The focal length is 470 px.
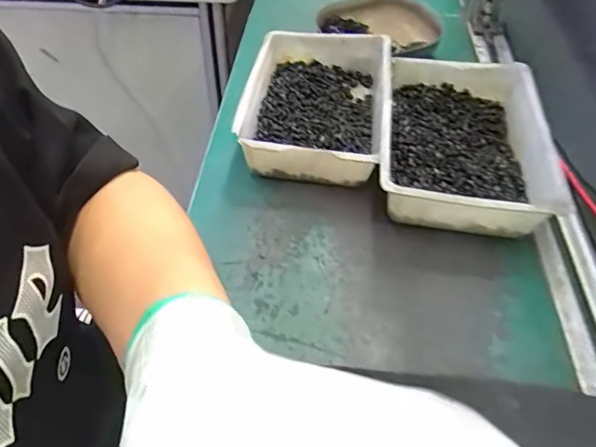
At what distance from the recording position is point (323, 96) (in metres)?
0.51

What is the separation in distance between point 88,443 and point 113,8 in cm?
68.8

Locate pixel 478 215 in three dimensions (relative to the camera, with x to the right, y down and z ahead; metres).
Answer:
(0.139, -0.007, 0.375)

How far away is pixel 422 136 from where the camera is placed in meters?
0.45

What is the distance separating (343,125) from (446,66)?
0.12m

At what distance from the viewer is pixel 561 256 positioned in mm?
403

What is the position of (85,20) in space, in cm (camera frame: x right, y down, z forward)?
(-35.6, -34.1, 73.5)

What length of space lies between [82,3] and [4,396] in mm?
692

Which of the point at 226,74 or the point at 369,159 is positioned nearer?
the point at 369,159

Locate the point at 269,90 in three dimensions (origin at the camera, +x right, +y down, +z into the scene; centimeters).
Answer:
(-3.2, -14.7, 50.1)

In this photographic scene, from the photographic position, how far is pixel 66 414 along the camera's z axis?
0.26 meters

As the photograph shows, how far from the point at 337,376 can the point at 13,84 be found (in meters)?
0.22

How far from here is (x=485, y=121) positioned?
18.79 inches

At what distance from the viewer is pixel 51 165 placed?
24.3 centimetres

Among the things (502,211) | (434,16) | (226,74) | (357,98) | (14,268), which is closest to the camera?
(14,268)

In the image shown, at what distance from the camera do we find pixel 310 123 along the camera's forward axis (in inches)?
18.26

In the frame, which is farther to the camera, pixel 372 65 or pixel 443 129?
pixel 372 65

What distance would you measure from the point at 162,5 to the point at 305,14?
0.876 ft

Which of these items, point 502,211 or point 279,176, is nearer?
point 502,211

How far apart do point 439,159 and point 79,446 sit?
358 mm

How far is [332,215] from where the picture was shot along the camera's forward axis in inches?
16.76

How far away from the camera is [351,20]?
0.63 m

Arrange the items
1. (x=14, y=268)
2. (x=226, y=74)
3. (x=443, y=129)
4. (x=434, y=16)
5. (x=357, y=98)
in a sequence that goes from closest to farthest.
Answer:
(x=14, y=268) < (x=443, y=129) < (x=357, y=98) < (x=434, y=16) < (x=226, y=74)
